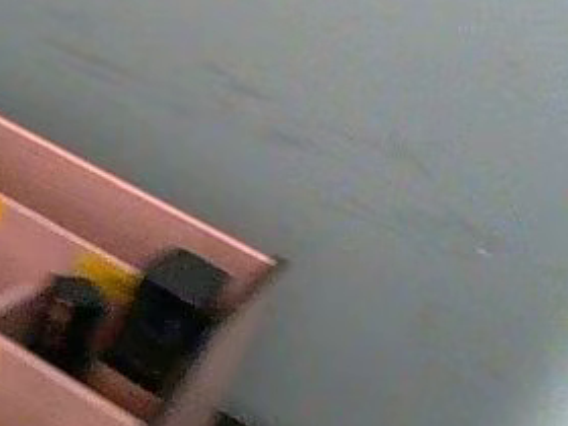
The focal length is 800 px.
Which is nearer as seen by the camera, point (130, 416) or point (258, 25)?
point (130, 416)

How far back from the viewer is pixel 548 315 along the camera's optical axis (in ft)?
1.433

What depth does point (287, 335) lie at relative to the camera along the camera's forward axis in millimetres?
472

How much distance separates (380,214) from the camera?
1.455ft

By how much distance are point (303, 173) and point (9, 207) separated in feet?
0.574

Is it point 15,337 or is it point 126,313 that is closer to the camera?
point 126,313

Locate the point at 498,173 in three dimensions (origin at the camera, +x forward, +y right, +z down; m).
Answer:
(0.425, 0.105, -0.020)

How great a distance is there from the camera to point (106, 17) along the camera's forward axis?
45.1 cm

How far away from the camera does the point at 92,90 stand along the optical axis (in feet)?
1.523

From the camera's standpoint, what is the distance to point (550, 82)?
16.09 inches

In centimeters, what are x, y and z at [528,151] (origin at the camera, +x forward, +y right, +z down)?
(41.9, 11.8, -3.0)

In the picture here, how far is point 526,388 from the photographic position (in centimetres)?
44.9

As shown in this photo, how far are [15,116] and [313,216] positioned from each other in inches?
7.67

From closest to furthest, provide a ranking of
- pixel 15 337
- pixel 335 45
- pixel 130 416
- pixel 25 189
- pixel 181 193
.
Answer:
1. pixel 130 416
2. pixel 15 337
3. pixel 25 189
4. pixel 335 45
5. pixel 181 193

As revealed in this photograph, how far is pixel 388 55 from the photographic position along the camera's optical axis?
1.385 ft

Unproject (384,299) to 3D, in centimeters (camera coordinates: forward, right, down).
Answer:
(45.5, 5.3, 4.7)

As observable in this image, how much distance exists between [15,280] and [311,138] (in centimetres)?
18.2

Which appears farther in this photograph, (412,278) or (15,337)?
(412,278)

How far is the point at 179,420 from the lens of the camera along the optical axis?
0.295 m

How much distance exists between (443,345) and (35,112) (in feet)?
0.898

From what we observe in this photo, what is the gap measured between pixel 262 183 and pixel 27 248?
0.526ft

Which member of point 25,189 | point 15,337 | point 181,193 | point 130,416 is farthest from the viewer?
point 181,193

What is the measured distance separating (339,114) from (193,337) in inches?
7.47
